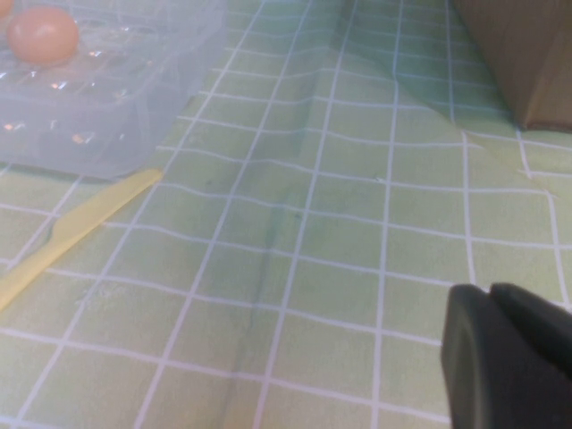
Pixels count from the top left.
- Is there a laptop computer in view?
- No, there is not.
- If I'm looking through this camera, how far away is the spot at <158, 364> (cm)?
- about 24.0 cm
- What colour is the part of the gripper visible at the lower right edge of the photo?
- The visible part of the gripper is dark grey or black.
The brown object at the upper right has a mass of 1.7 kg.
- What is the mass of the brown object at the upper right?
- 1.7 kg
- What distance is there between the counter located at <295, 224> and the spot at <332, 114> (cm)?
- about 12.2 cm
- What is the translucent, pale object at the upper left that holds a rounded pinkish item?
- It is a translucent plastic container.
- Depth-wise, the counter located at <295, 224> or the spot at <105, 50>: which comes first?
- the counter located at <295, 224>
